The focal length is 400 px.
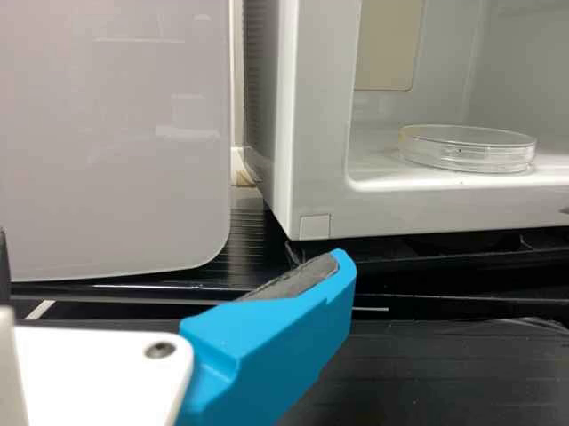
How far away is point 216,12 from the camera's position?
206 millimetres

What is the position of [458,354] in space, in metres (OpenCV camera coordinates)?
(0.095, 0.078, 0.221)

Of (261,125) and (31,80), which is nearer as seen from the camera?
(31,80)

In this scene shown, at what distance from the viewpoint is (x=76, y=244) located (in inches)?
9.36

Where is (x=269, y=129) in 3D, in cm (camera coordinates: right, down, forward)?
(-1.0, -5.7, 27.4)

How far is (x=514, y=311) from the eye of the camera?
0.250 meters

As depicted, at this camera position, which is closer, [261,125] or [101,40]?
[101,40]

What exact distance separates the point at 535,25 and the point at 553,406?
0.394 metres

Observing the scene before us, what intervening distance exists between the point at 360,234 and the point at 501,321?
100mm

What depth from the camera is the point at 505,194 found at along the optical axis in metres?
0.265

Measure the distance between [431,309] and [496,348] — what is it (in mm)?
39

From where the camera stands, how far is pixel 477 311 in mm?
250

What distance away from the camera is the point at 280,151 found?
0.825 ft

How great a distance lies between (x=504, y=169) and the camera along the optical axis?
28.2 cm

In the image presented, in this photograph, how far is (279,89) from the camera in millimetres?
244

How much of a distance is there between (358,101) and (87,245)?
0.383 m

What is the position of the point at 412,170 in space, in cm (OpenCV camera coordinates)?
(9.2, -3.0, 28.9)

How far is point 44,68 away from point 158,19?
63mm

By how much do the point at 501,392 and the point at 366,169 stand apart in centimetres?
15.7

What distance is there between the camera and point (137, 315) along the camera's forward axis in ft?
0.806
